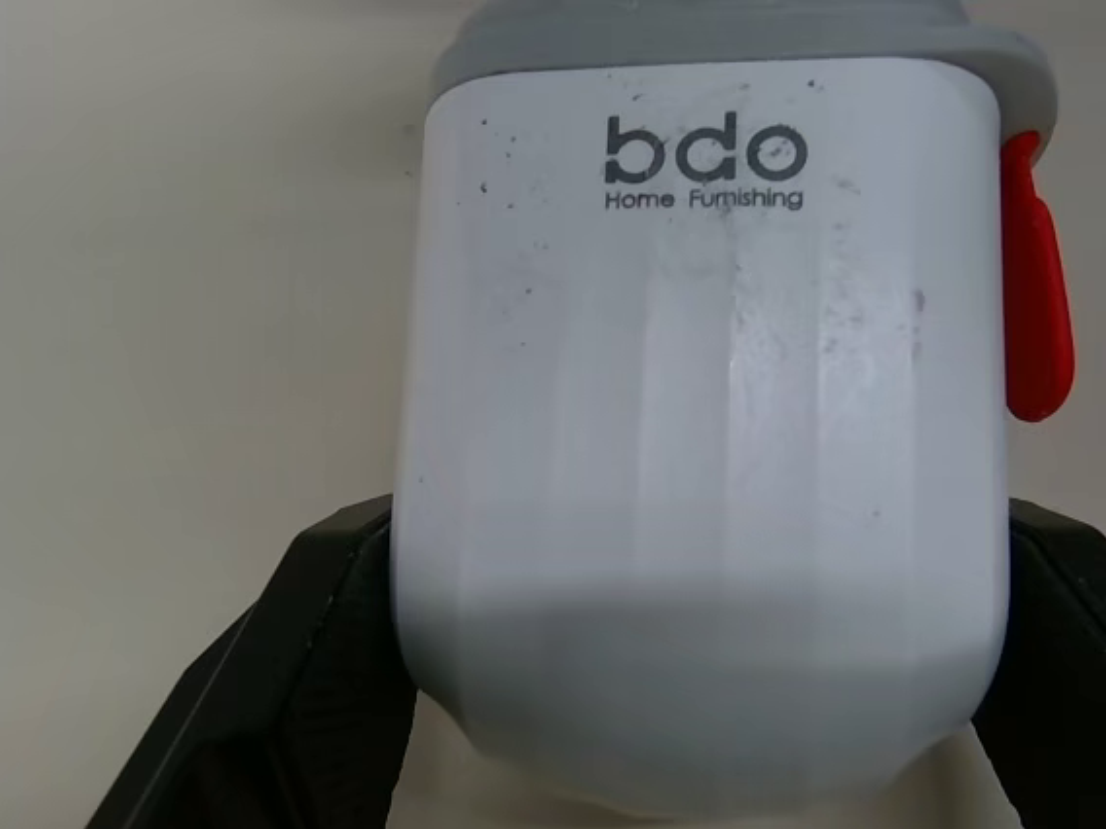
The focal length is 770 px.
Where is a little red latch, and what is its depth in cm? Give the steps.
Position in the image: (1036, 306)
Edge pixels: (1032, 133), (1042, 419)
Span in pixels = sqrt((1042 - 1032)^2 + (419 - 133)^2) = 286 px
Real span: about 3.1 cm
Distance from the camera = focal length * real span / span in pixels = 770 * 3.1 / 286 = 8.3 cm
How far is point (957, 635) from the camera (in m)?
0.07
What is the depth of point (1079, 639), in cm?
6.5
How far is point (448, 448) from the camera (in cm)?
7.1
